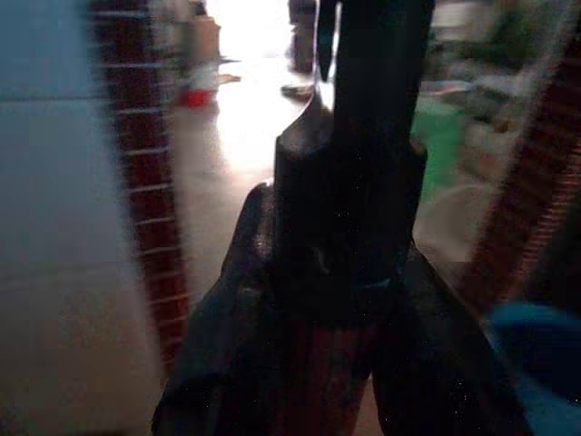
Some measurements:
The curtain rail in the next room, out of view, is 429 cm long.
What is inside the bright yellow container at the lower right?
The container there is blue, not yellow.
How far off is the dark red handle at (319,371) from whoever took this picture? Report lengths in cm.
7.2cm
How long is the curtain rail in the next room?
The curtain rail is 429 cm long.
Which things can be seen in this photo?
A dark gripper holding a dark tool-like object, pale wall tiles, dark red tiled strips, a blue container, a green object and a blurry cluttered floor.
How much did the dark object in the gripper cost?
I can't tell its price from the photo.
